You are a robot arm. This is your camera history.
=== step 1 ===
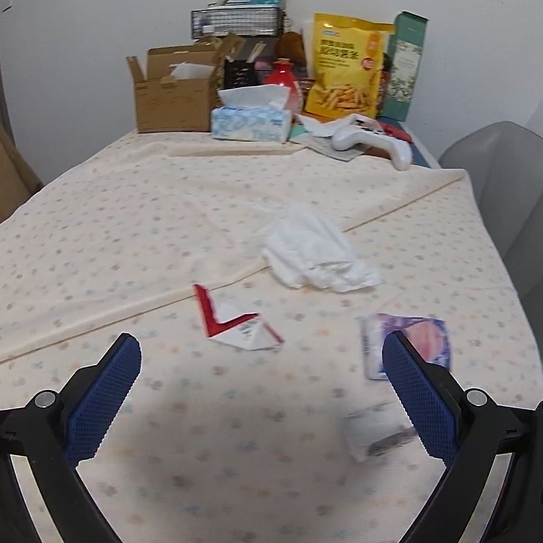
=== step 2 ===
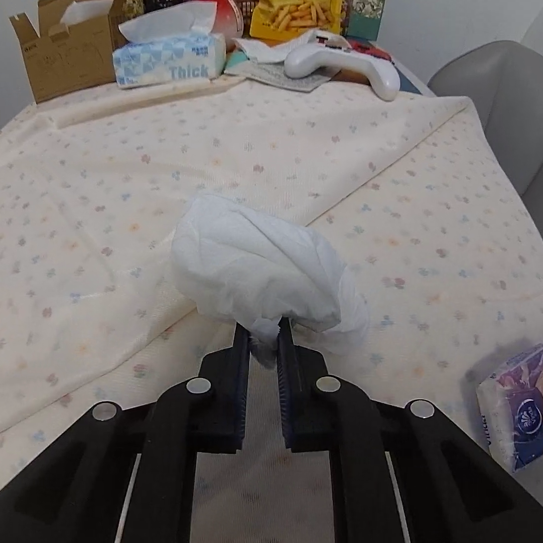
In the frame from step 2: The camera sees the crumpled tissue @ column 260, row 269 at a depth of 0.115 metres.
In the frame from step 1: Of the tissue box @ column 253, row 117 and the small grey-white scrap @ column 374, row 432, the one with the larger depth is the tissue box.
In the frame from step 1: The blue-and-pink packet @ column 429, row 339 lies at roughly 0.205 metres from the camera.
